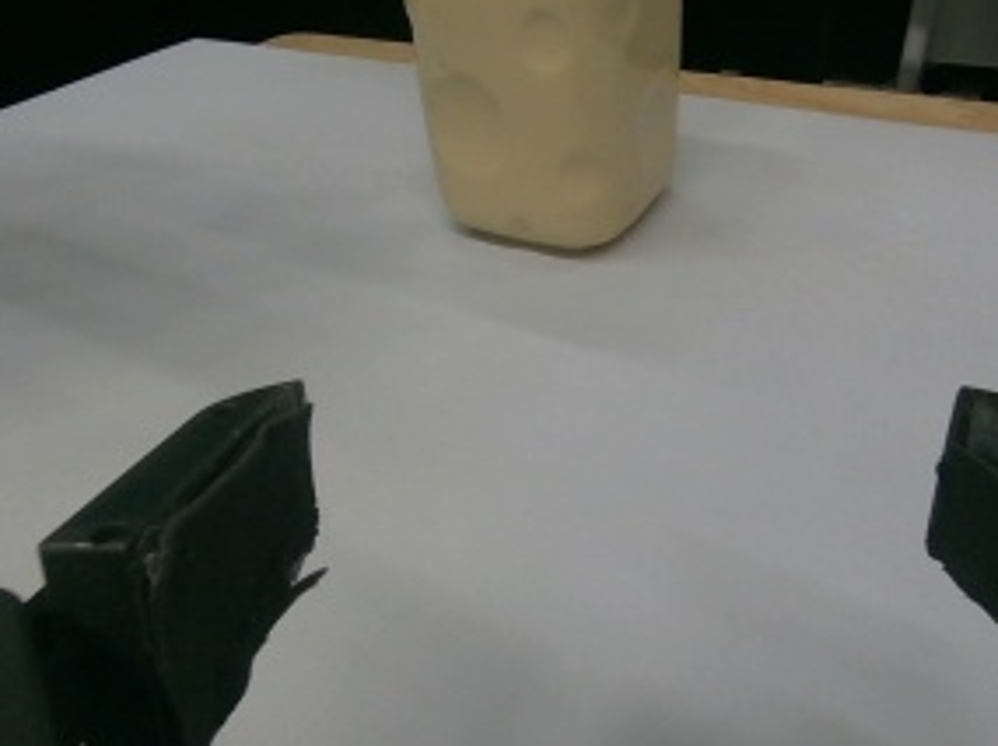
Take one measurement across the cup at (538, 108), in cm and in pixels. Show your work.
Actual span ≈ 9.9 cm
Opposite edges: (425, 108), (677, 108)
Apparent span = 677 − 425 = 252 px
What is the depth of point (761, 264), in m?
0.283
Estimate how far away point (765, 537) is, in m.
0.187
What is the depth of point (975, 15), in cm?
142.0
